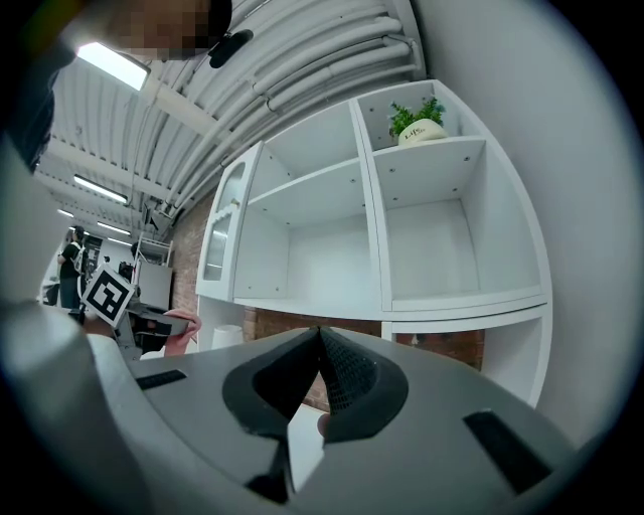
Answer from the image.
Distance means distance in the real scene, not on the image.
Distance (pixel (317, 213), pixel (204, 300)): 59.6 cm.
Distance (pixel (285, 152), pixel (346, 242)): 49.1 cm.
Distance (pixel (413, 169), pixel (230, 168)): 77.3 cm.
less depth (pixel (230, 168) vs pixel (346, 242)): Pixel (346, 242).
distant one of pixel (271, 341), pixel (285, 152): Pixel (285, 152).
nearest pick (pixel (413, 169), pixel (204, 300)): Pixel (413, 169).
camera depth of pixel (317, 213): 54.0 cm.
